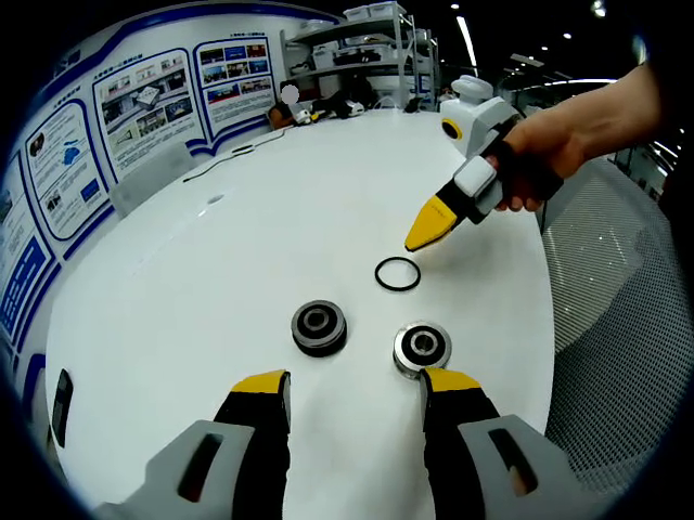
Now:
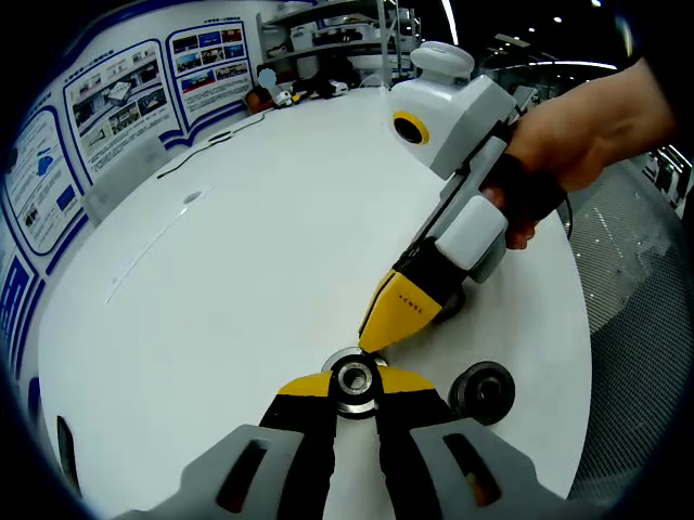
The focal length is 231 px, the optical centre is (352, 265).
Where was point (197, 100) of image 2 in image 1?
[222, 111]
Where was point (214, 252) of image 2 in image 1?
[231, 241]
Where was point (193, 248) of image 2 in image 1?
[214, 237]
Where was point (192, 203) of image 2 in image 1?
[215, 204]
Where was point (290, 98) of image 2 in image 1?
[309, 116]
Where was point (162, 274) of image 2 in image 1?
[185, 256]
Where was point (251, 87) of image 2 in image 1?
[273, 102]
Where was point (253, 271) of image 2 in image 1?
[260, 254]
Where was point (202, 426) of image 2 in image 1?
[198, 362]
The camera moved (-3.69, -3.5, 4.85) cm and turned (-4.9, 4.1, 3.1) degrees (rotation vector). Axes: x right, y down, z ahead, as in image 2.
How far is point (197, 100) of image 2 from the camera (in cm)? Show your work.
In image 1: (222, 111)
Lens distortion: too large to triangulate
Depth: about 129.2 cm
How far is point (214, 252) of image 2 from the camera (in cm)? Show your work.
In image 1: (231, 241)
Lens distortion: too large to triangulate
Depth: about 22.9 cm
